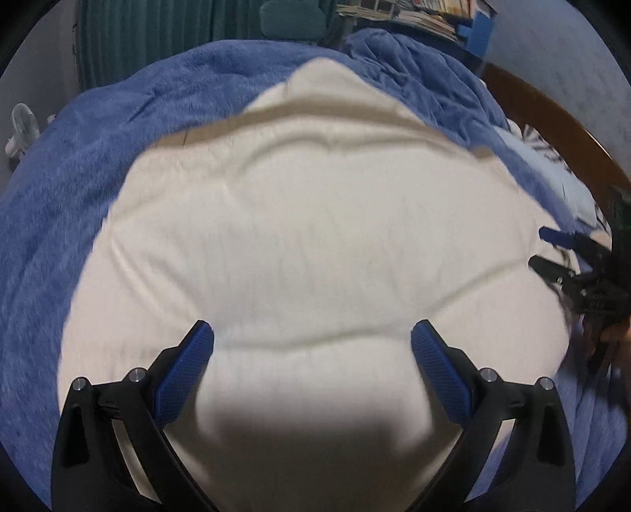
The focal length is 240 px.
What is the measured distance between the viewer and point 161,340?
0.107 m

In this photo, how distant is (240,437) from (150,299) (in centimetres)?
9.2

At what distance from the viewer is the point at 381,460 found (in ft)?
0.271

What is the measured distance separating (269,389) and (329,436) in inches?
1.42

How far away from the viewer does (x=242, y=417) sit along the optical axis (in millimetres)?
91

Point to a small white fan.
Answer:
(21, 130)

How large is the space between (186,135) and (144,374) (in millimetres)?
188

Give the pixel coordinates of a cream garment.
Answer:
(315, 244)

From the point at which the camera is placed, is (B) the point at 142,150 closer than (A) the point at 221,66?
Yes

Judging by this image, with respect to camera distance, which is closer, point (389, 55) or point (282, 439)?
point (282, 439)

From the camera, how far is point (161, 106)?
323mm

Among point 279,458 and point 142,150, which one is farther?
point 142,150

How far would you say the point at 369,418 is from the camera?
9.3 cm

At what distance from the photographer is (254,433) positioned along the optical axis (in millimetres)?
88

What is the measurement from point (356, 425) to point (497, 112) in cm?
91.9

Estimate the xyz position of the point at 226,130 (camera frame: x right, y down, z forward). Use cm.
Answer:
(-7.0, -10.3, 16.6)

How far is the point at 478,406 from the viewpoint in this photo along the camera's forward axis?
0.051m

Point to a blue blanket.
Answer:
(79, 189)

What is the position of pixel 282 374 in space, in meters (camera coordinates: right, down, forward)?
(-0.014, 0.054, 0.103)

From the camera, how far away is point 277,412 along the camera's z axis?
3.69 inches
